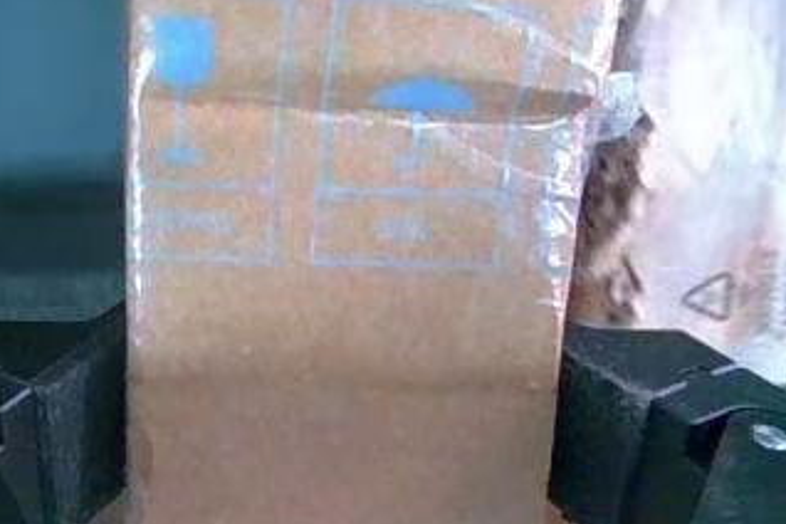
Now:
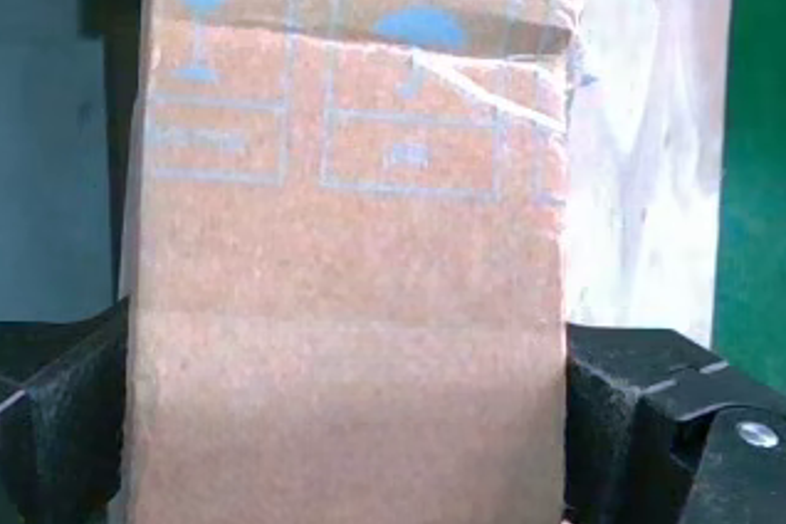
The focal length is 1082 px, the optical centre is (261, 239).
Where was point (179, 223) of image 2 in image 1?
moved
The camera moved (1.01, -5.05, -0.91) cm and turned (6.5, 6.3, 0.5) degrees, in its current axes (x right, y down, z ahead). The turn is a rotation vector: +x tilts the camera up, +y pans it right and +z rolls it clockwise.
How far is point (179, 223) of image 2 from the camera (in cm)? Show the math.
In image 1: it moved, so can't triangulate
Depth ~ 12.4 cm
